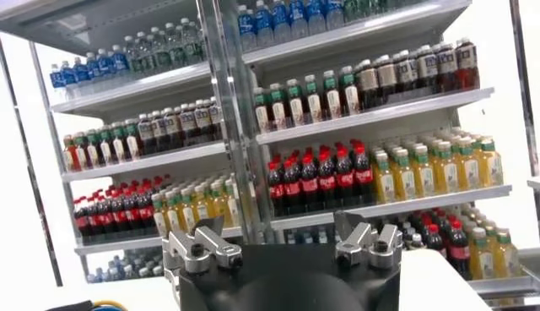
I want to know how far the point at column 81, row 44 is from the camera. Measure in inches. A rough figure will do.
59 inches
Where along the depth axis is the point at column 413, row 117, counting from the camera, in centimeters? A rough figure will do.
133 centimeters
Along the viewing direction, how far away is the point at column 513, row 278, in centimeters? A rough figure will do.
95 centimeters
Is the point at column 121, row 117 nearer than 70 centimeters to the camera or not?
nope
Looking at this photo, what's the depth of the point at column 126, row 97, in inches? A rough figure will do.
53 inches
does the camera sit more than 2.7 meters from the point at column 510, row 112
nope
